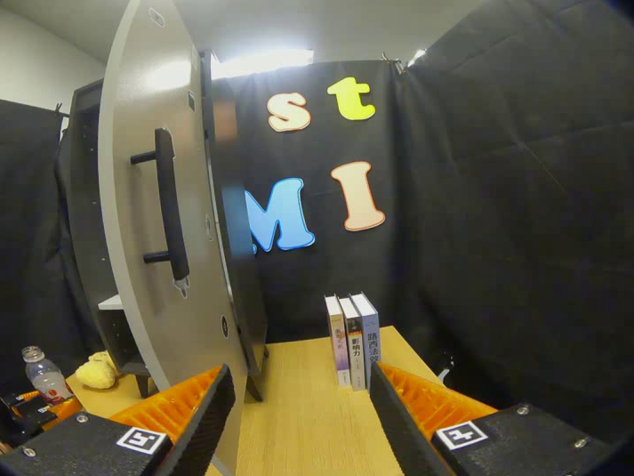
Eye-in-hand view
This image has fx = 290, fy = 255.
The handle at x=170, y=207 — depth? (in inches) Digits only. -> 8.5
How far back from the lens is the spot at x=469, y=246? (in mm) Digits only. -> 786
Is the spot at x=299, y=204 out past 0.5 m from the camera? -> yes
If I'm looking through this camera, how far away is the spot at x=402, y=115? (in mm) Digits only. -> 1007
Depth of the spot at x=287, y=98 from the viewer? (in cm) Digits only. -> 104.8
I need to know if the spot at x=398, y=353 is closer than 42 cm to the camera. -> no
